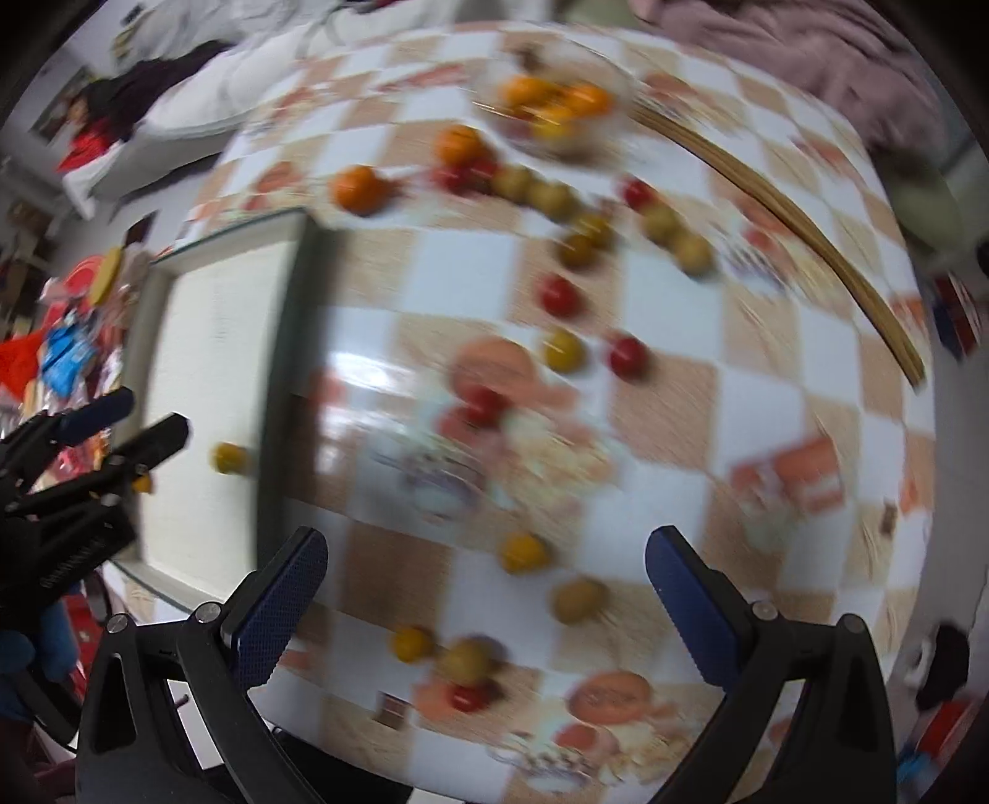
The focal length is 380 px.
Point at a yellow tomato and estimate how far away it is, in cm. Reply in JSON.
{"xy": [524, 551], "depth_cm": 17.7}
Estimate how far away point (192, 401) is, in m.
0.236
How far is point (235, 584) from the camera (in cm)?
21.1
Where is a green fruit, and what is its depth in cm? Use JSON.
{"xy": [578, 598], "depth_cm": 16.8}
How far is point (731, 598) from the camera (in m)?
0.065
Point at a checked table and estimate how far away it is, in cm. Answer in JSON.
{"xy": [680, 384], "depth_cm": 19.2}
